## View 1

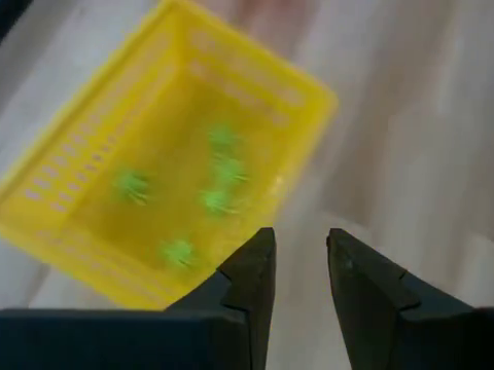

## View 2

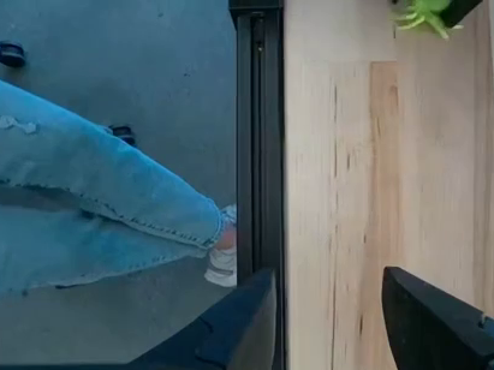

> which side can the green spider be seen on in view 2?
right
